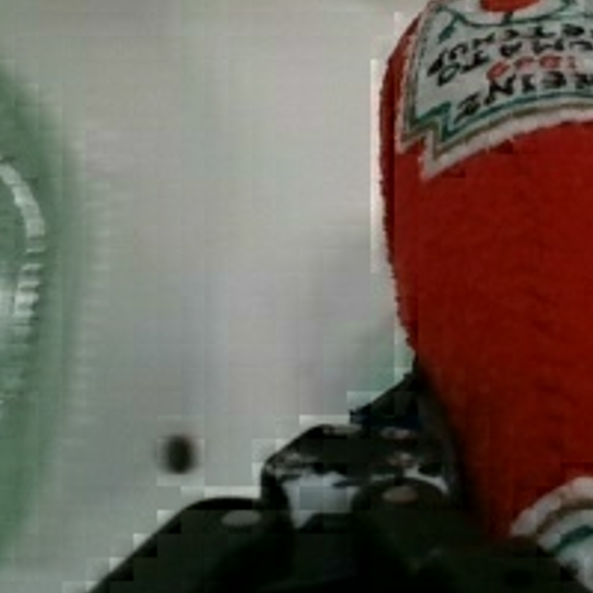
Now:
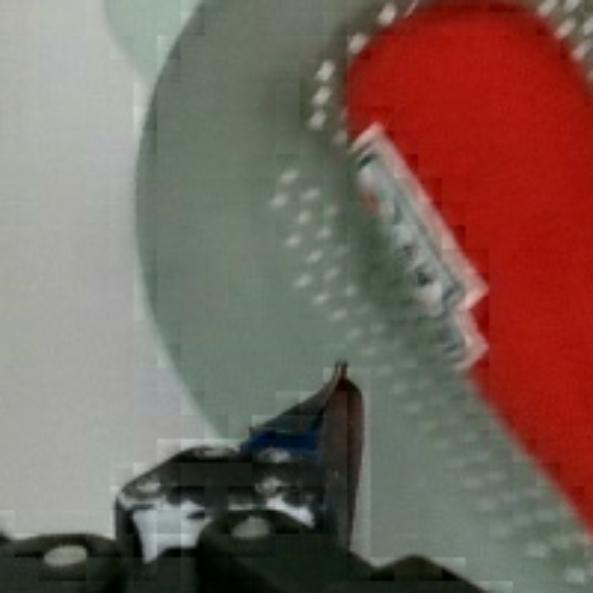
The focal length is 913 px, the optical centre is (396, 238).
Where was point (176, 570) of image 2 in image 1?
on the gripper
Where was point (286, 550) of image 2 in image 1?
on the gripper
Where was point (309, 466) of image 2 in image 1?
on the gripper
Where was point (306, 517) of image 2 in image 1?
on the gripper
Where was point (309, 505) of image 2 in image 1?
on the gripper
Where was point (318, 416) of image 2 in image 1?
on the gripper
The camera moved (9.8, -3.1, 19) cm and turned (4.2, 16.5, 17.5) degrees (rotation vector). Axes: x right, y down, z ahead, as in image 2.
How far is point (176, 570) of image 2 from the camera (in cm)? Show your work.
Same point in image 1: it moves with the camera, so can't triangulate
Estimated depth ≈ 10.0 cm
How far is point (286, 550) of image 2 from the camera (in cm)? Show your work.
Same point in image 1: it moves with the camera, so can't triangulate
Estimated depth ≈ 9.7 cm
